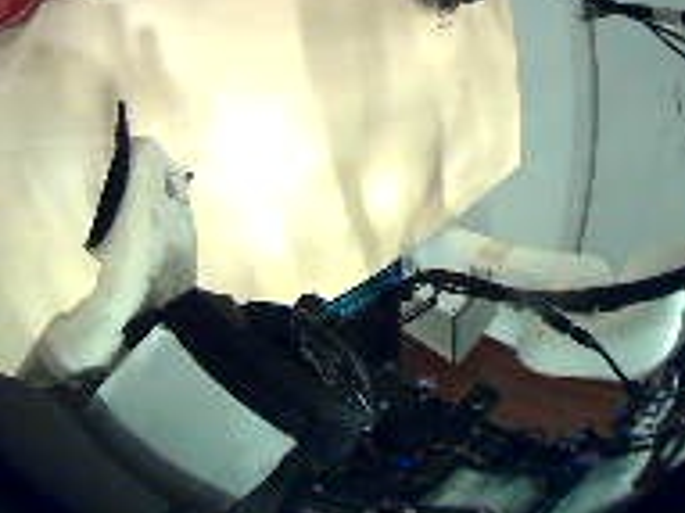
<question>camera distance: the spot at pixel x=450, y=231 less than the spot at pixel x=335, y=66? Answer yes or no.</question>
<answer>no</answer>
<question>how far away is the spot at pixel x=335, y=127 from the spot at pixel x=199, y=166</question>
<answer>Looks like 14.2 centimeters.</answer>
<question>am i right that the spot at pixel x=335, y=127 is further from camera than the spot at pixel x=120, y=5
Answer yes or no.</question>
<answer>yes</answer>
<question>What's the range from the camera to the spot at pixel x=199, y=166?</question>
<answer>Its depth is about 21.0 centimeters.</answer>
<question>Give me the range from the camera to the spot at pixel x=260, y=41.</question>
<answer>Roughly 17.6 centimeters from the viewpoint.</answer>
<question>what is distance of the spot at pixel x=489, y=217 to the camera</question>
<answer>126.9 centimeters or so.</answer>
